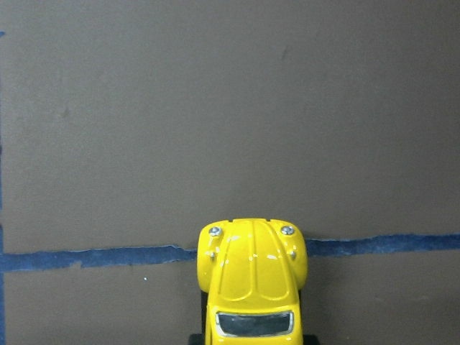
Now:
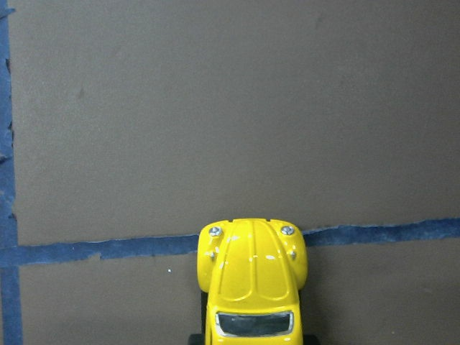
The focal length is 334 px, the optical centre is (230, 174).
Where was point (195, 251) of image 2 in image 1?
[169, 260]
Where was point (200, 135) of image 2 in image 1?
[177, 153]
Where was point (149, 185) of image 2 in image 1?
[128, 198]
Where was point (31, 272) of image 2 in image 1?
[15, 279]
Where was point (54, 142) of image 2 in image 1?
[39, 157]
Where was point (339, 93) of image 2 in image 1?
[304, 117]
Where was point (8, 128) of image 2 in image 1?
out of view
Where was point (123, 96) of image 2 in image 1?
[105, 116]
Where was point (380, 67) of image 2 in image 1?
[341, 94]
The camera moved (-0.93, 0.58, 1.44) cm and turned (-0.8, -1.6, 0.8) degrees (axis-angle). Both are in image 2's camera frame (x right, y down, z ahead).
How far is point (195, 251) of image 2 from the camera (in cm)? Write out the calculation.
Match in image 1: (169, 260)
Lens distortion: small
With the camera's turn undone = (169, 260) rotated by (0.8, 1.6, -0.8) degrees = (180, 255)
Parallax in x = 180 - 195 = -15 px
Pixels from centre = 180 - 230 = -50 px
Depth = (focal length × move right - pixels from centre × move ahead) / parallax = (334 × (-0.93) - (-50) × 1.44) / (-15) = (-310.62 - (-72)) / (-15) = -238.62 / (-15) = 15.9 cm
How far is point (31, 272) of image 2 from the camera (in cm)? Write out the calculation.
Match in image 1: (15, 279)
Lens distortion: small
With the camera's turn undone = (15, 279) rotated by (0.8, 1.6, -0.8) degrees = (30, 275)
Parallax in y = 275 - 272 = 3 px, too small to triangulate
Estimated depth ≈ 16.6 cm
